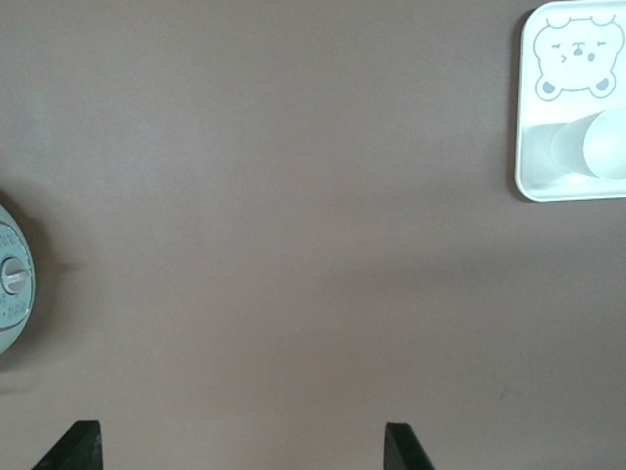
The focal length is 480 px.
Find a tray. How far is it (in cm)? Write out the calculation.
Position in the image: (548, 182)
Endpoints: (590, 0), (590, 199)
Span in pixels = 199 - 0 = 199 px
Actual span: about 22.3 cm
Depth = focal length * actual span / span in pixels = 480 * 22.3 / 199 = 53.8 cm
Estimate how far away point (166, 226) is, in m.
0.596
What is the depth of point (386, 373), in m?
0.633
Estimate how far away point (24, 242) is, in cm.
56.9
